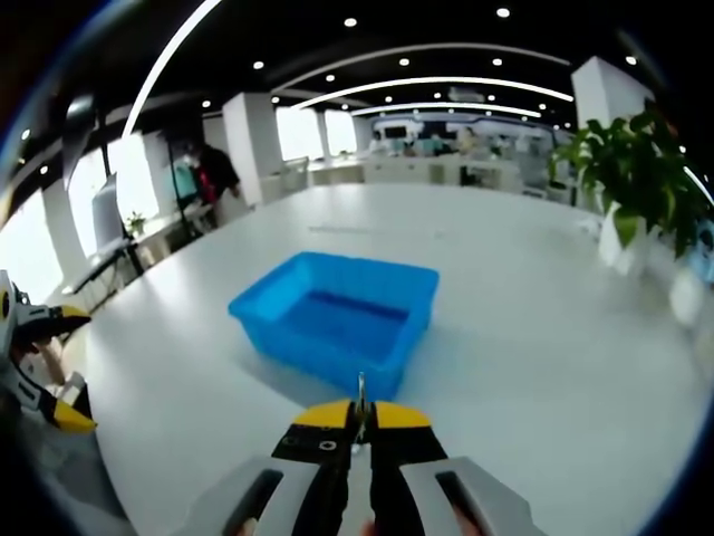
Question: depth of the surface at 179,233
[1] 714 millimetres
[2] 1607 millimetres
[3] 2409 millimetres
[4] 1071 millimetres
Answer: 2

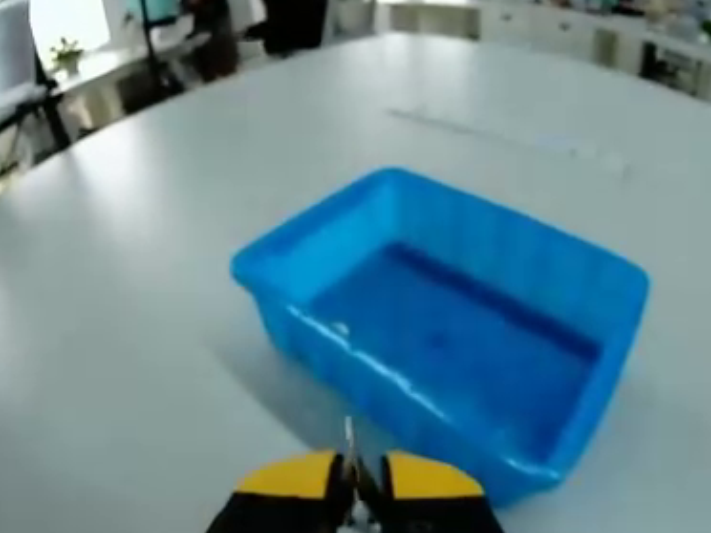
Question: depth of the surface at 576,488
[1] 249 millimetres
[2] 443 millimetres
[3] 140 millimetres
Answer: 3

